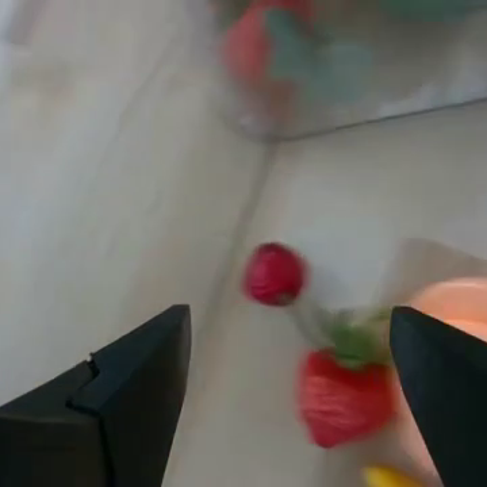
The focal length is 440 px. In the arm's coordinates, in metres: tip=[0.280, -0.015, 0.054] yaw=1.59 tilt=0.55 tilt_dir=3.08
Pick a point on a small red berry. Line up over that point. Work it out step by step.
Small red berry: at (273, 275)
Spot straight below the gripper: (274, 327)
Offset right in the picture ≈ -0.002 m
Offset up in the picture ≈ 0.017 m
Picture right, in the arm's axes = (cos(yaw), sin(yaw)) = (cos(1.59), sin(1.59)) = (-0.019, 1.000)
Picture up, in the arm's axes = (-sin(yaw), cos(yaw)) = (-1.000, -0.019)
Move = offset right · picture right + offset up · picture up = -0.002 · (-0.019, 1.000) + 0.017 · (-1.000, -0.019) = (-0.017, -0.002) m
Target = tip + move = (0.280, -0.015) + (-0.017, -0.002) = (0.263, -0.017) m
Length of the move = √((-0.017)² + (-0.002)²) = 0.017 m
Already lined up (within 0.02 m)? 0.017 < 0.02, so yes
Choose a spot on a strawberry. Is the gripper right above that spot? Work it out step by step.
Strawberry: at (337, 397)
Spot straight below the gripper: (274, 327)
Offset right in the picture ≈ 0.019 m
Offset up in the picture ≈ -0.021 m
Picture right, in the arm's axes = (cos(yaw), sin(yaw)) = (cos(1.59), sin(1.59)) = (-0.019, 1.000)
Picture up, in the arm's axes = (-sin(yaw), cos(yaw)) = (-1.000, -0.019)
Move = offset right · picture right + offset up · picture up = 0.019 · (-0.019, 1.000) + (-0.021) · (-1.000, -0.019) = (0.021, 0.019) m
Target = tip + move = (0.280, -0.015) + (0.021, 0.019) = (0.301, 0.004) m
Length of the move = √(0.021² + 0.019²) = 0.028 m
Lined up (within 0.02 m)? 0.028 ≥ 0.02, so no
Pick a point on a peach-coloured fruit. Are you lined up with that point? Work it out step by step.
Peach-coloured fruit: at (480, 325)
Spot straight below the gripper: (274, 327)
Offset right in the picture ≈ 0.060 m
Offset up in the picture ≈ 0.000 m
Picture right, in the arm's axes = (cos(yaw), sin(yaw)) = (cos(1.59), sin(1.59)) = (-0.019, 1.000)
Picture up, in the arm's axes = (-sin(yaw), cos(yaw)) = (-1.000, -0.019)
Move = offset right · picture right + offset up · picture up = 0.060 · (-0.019, 1.000) + 0.000 · (-1.000, -0.019) = (-0.001, 0.060) m
Target = tip + move = (0.280, -0.015) + (-0.001, 0.060) = (0.279, 0.045) m
Length of the move = √((-0.001)² + 0.060²) = 0.060 m
Lined up (within 0.02 m)? 0.060 ≥ 0.02, so no
